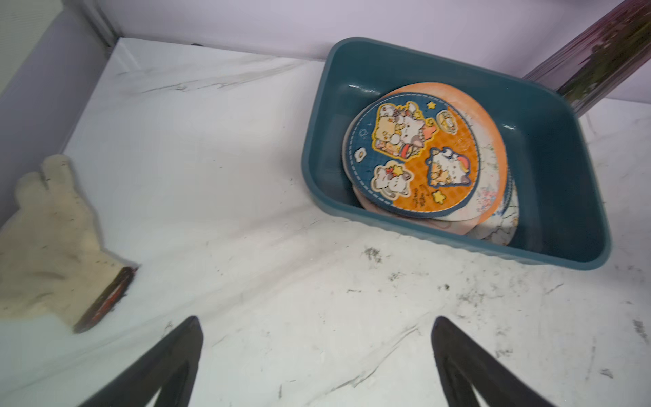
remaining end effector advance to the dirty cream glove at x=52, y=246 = 5 inches
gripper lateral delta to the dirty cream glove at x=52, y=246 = 11 inches to the left
